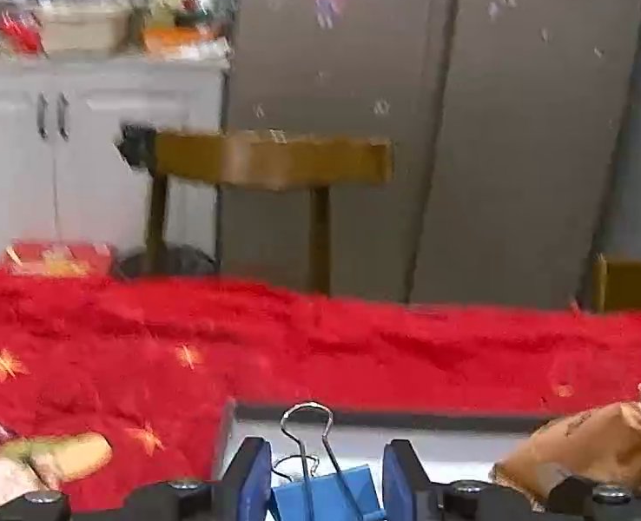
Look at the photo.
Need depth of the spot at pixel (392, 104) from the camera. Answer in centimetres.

136.5 centimetres.

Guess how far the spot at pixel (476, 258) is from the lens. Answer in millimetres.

1538 millimetres.

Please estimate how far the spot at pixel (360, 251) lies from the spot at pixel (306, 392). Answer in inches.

41.8 inches.

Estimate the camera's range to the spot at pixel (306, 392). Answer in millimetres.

443 millimetres.

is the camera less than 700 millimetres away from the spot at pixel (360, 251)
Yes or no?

No.

